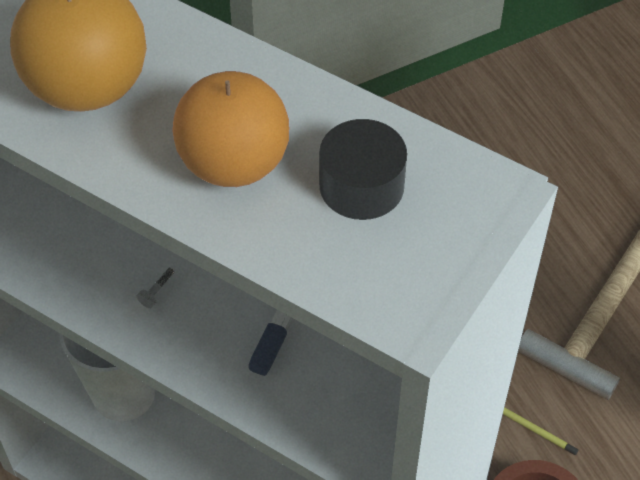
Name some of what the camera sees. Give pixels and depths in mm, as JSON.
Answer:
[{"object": "hammer", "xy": [588, 332], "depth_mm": 1461}, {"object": "cap", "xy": [362, 169], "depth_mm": 771}]

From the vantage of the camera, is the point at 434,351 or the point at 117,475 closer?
the point at 434,351

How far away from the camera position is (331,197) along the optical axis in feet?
2.572

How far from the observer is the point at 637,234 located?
5.056ft

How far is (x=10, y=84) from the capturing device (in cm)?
84.8

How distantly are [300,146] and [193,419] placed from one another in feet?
1.407

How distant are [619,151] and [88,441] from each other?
0.782 meters

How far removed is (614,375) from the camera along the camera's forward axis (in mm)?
1435

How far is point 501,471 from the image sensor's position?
1343mm

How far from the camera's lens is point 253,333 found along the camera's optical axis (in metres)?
0.987

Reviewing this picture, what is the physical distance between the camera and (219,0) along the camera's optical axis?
2.915m

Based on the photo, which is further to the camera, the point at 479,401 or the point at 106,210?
the point at 479,401

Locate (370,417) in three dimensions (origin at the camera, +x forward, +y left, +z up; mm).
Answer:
(948, -35, -124)

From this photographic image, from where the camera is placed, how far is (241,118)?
0.756 m

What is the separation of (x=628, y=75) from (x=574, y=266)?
0.999 ft

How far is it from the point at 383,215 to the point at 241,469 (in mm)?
431

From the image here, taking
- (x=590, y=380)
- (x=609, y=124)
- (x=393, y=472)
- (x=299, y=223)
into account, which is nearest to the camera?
(x=299, y=223)

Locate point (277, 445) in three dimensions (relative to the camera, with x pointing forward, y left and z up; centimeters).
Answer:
(93.6, 2.9, -14.2)
